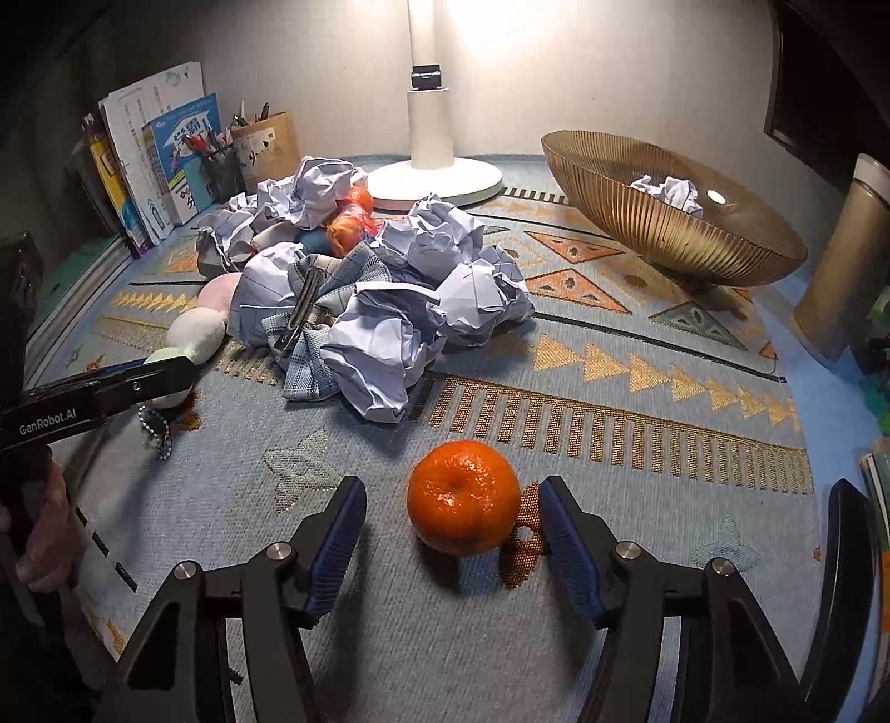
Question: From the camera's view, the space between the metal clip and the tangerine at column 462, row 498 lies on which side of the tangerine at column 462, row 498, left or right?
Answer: left

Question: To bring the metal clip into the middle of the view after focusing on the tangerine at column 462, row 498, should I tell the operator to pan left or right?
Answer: left

